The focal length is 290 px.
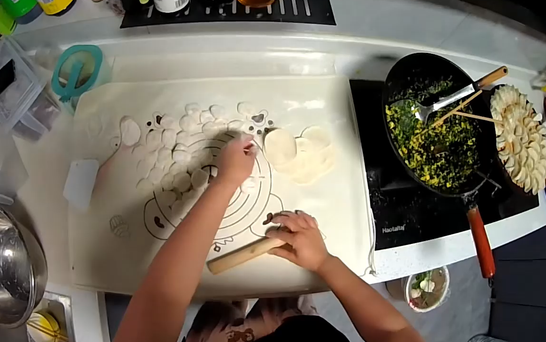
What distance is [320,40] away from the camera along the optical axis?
2.243 feet

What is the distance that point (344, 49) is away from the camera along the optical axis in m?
0.71

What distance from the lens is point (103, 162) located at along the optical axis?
1.949 ft

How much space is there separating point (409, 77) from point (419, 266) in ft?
1.53

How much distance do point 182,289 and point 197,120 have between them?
0.40 m

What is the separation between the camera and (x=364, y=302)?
0.43 meters

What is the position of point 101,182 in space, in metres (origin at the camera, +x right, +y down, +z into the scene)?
(-0.392, 0.036, 0.592)

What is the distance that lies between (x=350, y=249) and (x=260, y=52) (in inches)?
20.45

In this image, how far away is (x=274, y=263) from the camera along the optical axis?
586mm

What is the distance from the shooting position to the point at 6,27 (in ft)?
1.48

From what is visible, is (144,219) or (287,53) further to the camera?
(287,53)

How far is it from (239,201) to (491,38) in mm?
989

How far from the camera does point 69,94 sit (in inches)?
21.34

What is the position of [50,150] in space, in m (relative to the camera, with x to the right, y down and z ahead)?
(-0.560, -0.034, 0.582)

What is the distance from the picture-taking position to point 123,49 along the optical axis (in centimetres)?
64.1

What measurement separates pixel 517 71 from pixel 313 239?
1044 millimetres

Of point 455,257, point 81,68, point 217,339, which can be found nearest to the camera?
point 217,339

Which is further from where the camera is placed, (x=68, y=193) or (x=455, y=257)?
(x=455, y=257)

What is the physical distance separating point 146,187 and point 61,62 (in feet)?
1.27

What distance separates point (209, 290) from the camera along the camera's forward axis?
1.929 feet

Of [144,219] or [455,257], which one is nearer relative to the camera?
[144,219]

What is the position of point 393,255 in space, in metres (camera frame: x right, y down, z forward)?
(0.289, 0.208, 0.642)

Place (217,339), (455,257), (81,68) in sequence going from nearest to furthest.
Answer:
1. (217,339)
2. (81,68)
3. (455,257)
